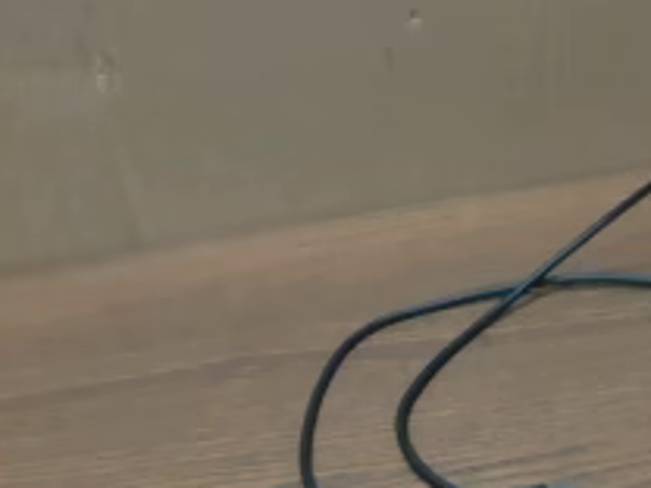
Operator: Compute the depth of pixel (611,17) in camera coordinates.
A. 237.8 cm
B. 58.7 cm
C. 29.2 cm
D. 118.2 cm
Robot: B.
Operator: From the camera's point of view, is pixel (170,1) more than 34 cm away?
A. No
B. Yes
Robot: B.
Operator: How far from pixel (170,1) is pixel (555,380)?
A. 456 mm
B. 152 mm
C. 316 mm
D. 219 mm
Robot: C.
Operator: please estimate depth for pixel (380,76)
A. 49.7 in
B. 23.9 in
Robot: B.
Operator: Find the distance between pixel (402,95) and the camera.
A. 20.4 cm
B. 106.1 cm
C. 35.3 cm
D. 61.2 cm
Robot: D.
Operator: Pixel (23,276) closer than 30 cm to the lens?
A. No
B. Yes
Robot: A.
